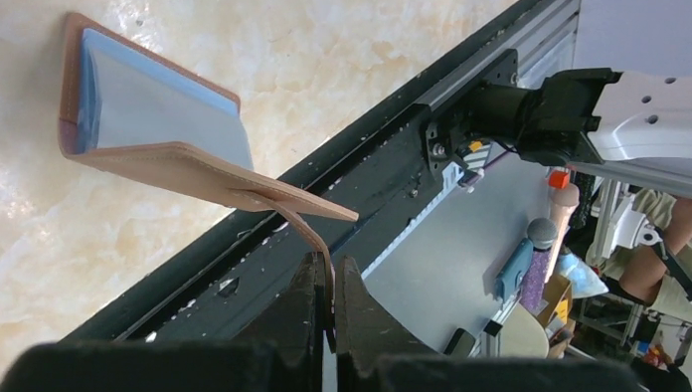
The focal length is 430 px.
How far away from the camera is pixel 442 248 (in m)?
0.571

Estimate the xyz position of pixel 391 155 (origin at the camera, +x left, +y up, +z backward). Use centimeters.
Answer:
(-4.4, 3.9, -42.7)

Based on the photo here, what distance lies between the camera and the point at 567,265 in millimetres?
3106

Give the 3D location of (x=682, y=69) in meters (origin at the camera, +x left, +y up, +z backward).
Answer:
(-0.476, 0.179, -0.629)

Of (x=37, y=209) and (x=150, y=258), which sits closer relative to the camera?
(x=37, y=209)

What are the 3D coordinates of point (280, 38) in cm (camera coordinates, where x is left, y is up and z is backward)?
(4.5, 10.7, -29.3)

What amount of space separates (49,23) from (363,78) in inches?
9.06

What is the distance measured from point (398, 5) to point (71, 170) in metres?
0.283

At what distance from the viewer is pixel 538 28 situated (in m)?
0.590

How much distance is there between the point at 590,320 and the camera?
4.674 metres

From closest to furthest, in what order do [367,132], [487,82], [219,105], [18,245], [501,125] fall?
[18,245] → [219,105] → [367,132] → [501,125] → [487,82]

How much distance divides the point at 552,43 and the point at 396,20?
0.372m

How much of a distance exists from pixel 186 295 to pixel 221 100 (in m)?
0.139

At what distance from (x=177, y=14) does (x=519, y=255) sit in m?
0.703

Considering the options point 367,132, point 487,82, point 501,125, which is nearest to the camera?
point 367,132

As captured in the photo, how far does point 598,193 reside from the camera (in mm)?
1271

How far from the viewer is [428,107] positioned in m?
0.449

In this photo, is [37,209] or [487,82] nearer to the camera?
[37,209]

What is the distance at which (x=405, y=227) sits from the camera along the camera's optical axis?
0.480 metres

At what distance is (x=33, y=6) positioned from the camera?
18.9cm

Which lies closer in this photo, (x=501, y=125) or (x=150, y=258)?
(x=150, y=258)

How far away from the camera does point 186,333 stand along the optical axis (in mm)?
304

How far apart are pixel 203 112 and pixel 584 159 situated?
13.69 inches
